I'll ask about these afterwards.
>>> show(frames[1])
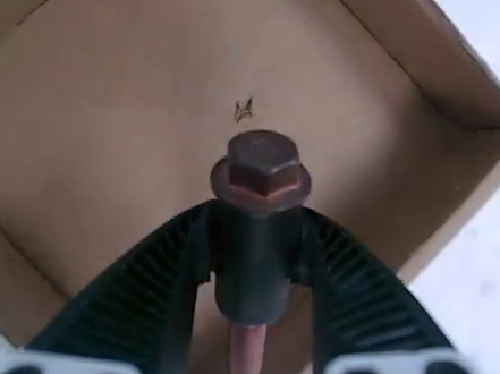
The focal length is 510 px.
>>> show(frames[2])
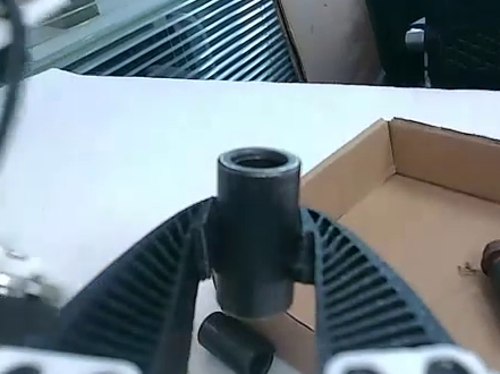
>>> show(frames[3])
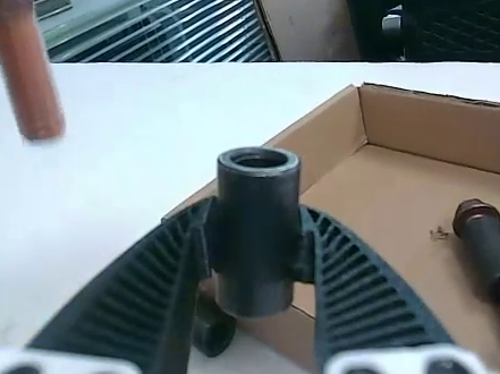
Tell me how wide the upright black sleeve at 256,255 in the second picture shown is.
About 0.8 inches
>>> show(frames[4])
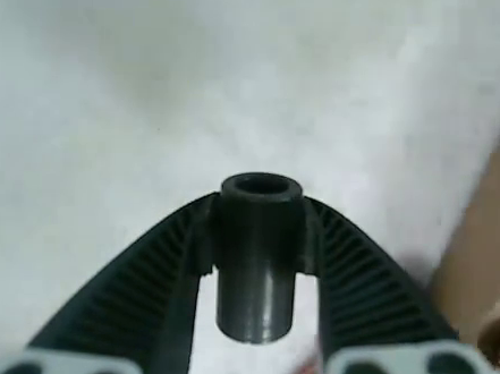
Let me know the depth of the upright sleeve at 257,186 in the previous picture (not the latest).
About 4.3 inches
